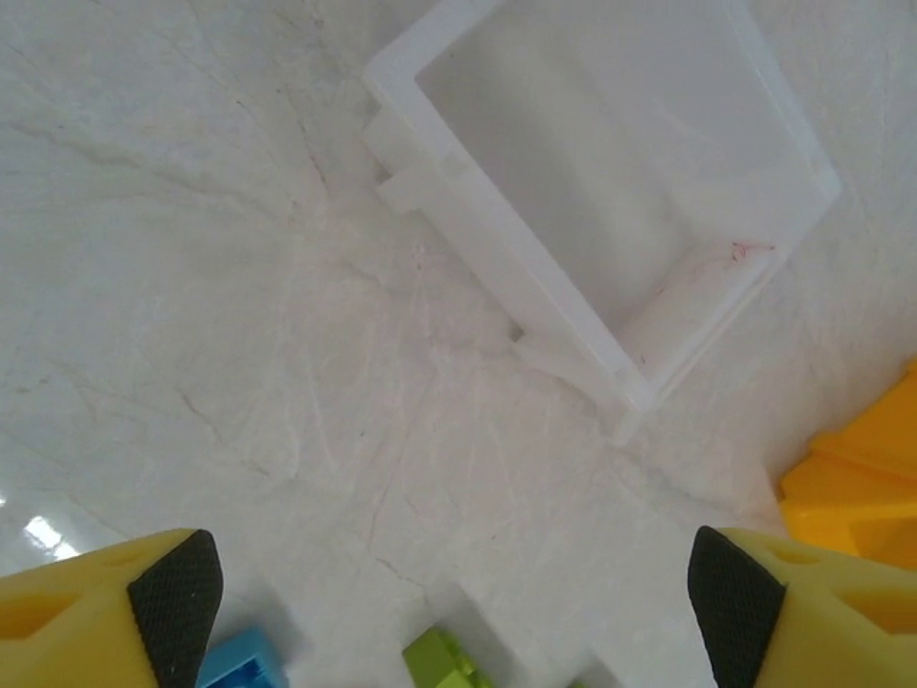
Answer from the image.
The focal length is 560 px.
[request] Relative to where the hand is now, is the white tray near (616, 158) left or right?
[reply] right
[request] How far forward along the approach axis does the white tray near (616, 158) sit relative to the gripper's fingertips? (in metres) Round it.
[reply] 0.21
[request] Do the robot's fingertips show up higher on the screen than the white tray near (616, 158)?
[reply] no
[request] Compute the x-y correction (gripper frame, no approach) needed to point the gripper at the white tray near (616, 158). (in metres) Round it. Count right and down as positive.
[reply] (0.08, -0.04)
